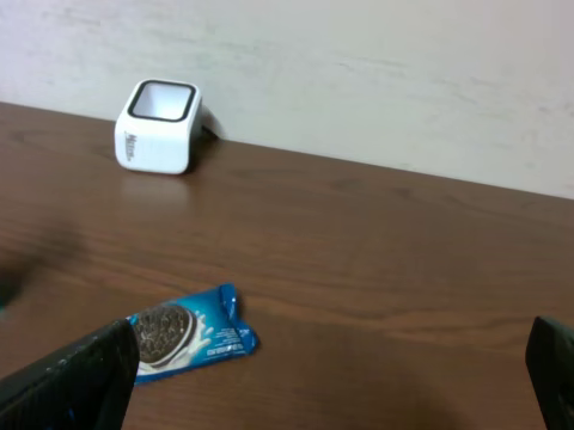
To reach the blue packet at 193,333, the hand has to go left.
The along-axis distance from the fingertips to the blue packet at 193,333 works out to 12.7 centimeters.
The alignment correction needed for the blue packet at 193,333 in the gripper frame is 8.9 centimeters left and 10.7 centimeters down.
